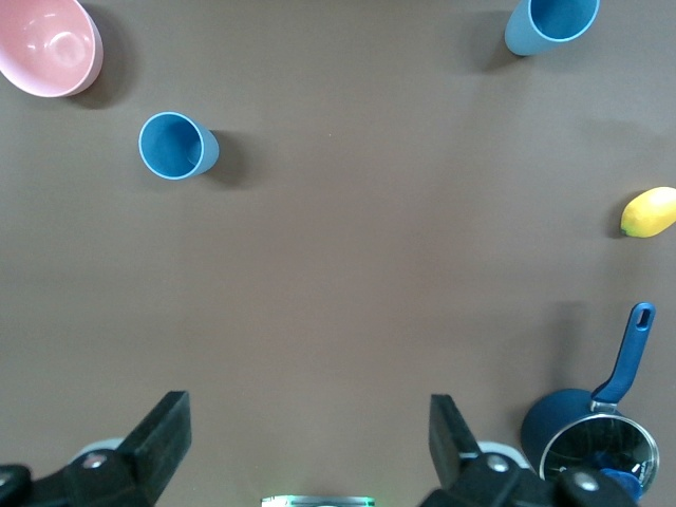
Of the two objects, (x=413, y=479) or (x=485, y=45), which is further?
(x=413, y=479)

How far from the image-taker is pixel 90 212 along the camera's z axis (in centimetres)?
61.0

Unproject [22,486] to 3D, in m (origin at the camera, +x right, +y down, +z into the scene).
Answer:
(-0.077, 0.056, 0.098)

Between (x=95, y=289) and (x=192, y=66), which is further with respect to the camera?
(x=95, y=289)

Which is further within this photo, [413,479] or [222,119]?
[413,479]

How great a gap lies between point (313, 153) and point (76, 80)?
33.4 cm

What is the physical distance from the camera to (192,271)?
628 millimetres

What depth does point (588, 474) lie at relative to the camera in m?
0.10

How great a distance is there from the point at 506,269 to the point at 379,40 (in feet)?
1.24

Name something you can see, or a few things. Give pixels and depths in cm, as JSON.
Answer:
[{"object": "saucepan", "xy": [586, 432], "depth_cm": 59.7}]

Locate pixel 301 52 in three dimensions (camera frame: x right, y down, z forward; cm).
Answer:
(-5.4, -27.9, 56.0)

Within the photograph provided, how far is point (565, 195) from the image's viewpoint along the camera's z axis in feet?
1.96

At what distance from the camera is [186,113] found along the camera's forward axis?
1.900ft

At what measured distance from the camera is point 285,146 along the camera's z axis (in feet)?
1.93

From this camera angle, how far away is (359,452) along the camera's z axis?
0.69 m

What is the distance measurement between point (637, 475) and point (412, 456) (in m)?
0.33

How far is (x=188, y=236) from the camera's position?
0.62 metres

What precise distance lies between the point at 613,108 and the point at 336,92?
0.39 meters
